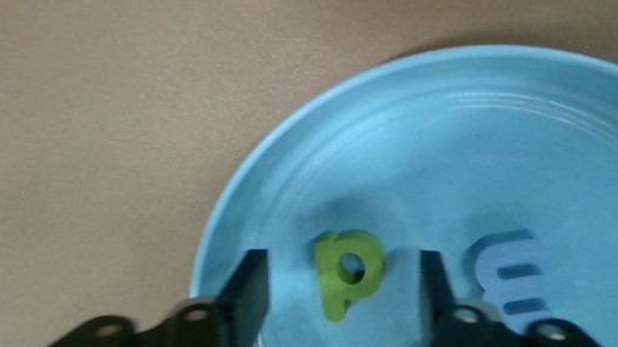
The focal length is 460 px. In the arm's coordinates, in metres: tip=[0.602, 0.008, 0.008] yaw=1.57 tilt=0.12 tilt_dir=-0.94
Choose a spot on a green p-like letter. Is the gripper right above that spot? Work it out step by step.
Green p-like letter: at (346, 272)
Spot straight below the gripper: (343, 288)
Gap right in the picture ≈ 0.001 m
Gap up in the picture ≈ 0.004 m
Picture right, in the arm's axes = (cos(yaw), sin(yaw)) = (cos(1.57), sin(1.57)) = (0.001, 1.000)
Picture up, in the arm's axes = (-sin(yaw), cos(yaw)) = (-1.000, 0.001)
Move = gap right * picture right + gap up * picture up = 0.001 * (0.001, 1.000) + 0.004 * (-1.000, 0.001) = (-0.004, 0.001) m
Goal = tip + move = (0.602, 0.008) + (-0.004, 0.001) = (0.598, 0.009) m
Distance to move = sqrt((-0.004)^2 + 0.001^2) = 0.004 m
Lined up (within 0.02 m)? 0.004 < 0.02, so yes
